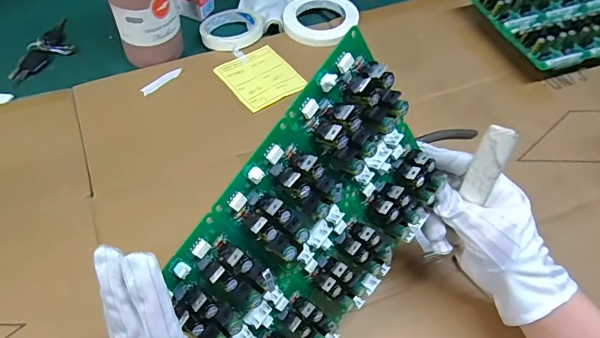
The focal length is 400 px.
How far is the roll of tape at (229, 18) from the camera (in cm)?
61.6
